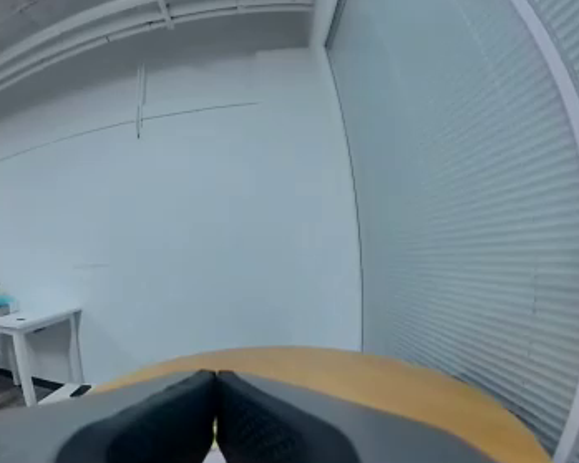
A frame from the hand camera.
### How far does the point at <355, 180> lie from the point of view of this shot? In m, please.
approx. 1.34 m

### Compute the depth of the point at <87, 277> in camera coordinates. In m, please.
approx. 1.44 m

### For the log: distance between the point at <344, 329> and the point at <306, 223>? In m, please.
approx. 0.74 m

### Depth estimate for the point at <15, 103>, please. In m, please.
approx. 1.51 m

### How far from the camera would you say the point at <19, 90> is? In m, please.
approx. 1.54 m

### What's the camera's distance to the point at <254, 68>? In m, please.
approx. 1.83 m

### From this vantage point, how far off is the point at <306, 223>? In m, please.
approx. 1.70 m

